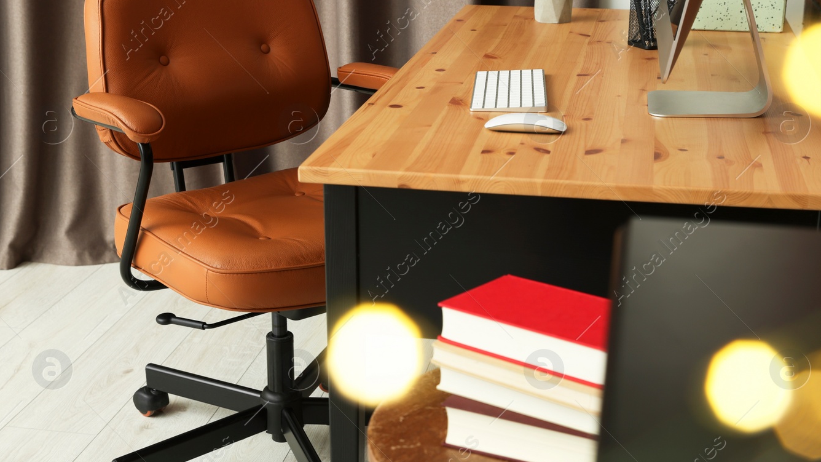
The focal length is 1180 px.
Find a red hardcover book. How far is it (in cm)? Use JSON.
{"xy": [533, 327], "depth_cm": 142.3}
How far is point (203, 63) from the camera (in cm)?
244.7
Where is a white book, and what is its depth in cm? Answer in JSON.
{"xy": [516, 379], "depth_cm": 144.2}
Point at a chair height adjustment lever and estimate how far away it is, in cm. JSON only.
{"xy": [198, 322], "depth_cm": 233.8}
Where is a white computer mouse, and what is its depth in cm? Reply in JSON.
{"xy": [527, 123], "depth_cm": 180.3}
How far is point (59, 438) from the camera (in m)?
2.44
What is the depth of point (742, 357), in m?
1.22
